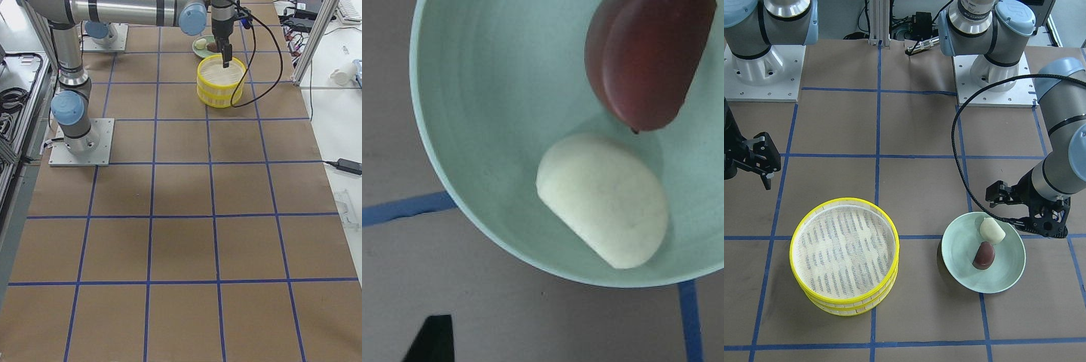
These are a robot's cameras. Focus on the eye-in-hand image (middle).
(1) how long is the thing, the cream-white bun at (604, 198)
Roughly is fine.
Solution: 64 millimeters
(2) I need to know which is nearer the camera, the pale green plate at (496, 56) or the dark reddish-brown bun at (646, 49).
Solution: the dark reddish-brown bun
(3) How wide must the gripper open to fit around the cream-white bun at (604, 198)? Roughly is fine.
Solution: 42 millimeters
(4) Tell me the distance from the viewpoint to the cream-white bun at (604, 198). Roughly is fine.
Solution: 201 millimeters
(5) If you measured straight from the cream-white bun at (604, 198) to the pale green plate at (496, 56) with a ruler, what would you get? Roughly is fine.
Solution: 78 millimeters
